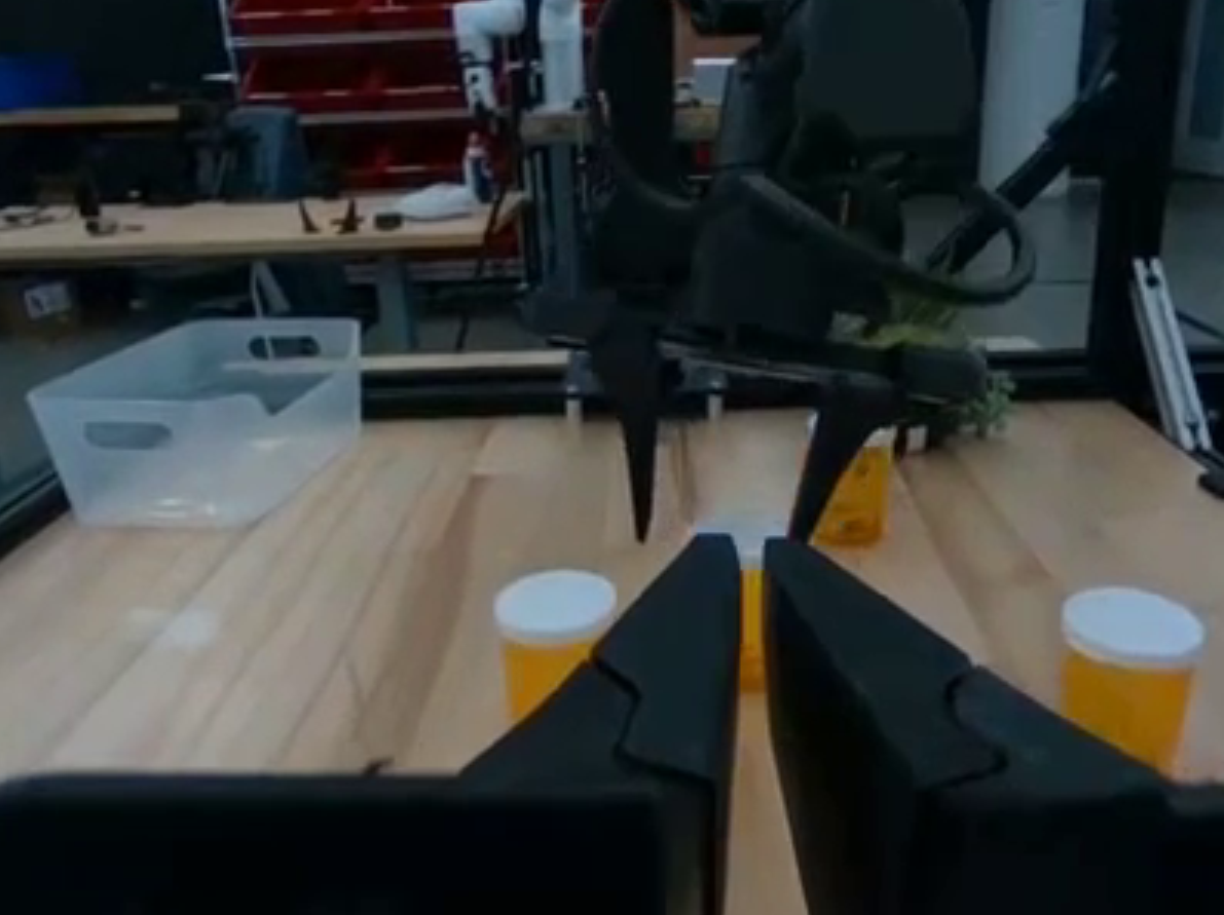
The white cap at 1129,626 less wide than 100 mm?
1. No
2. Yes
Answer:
2
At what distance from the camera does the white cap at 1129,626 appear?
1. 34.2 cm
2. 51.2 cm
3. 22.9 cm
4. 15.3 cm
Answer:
1
